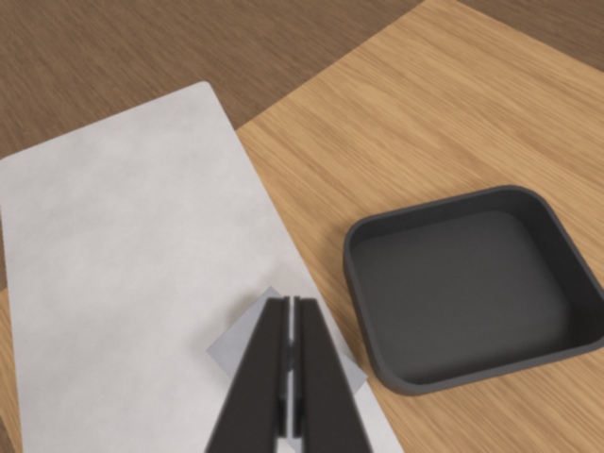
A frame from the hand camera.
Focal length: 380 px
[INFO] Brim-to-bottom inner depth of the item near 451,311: 3.8 cm
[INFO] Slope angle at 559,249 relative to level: 90°
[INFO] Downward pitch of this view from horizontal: 62°
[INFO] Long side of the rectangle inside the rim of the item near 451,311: 17.2 cm
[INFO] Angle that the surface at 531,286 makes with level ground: 0°
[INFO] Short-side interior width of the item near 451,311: 13.6 cm
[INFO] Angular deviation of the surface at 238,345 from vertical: 90°
